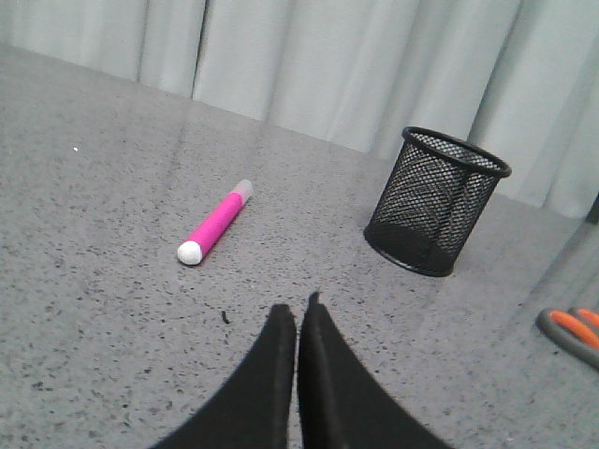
Query: Now determine: the surface at (x=503, y=423) or the pen at (x=213, y=224), which is farther from the camera? Answer in a sentence.
Result: In this photo, of the surface at (x=503, y=423) and the pen at (x=213, y=224), the more distant one is the pen at (x=213, y=224).
Query: Any idea how far the surface at (x=514, y=267) is from the surface at (x=366, y=101)? Use millimetres. Answer in a sentence.
Result: Between the surface at (x=514, y=267) and the surface at (x=366, y=101), the distance is 298 mm.
Query: Does the surface at (x=246, y=259) lie beyond 170 mm of the camera? Yes or no?
Result: Yes.
Query: Is the surface at (x=149, y=215) nearer the camera than the surface at (x=366, y=101) is? Yes or no?
Result: Yes.
Query: If I drew a straight line from the pen at (x=213, y=224) to the surface at (x=246, y=259), how long would it be? Use millimetres. Answer in a sentence.
Result: The segment joining the pen at (x=213, y=224) and the surface at (x=246, y=259) has a length of 33 mm.
